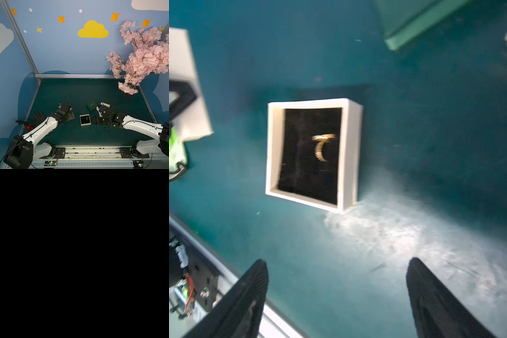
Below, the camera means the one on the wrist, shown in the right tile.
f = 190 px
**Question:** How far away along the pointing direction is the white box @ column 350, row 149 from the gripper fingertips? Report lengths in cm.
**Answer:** About 9 cm, forward only.

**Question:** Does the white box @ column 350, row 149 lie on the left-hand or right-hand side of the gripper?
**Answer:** Hmm, right.

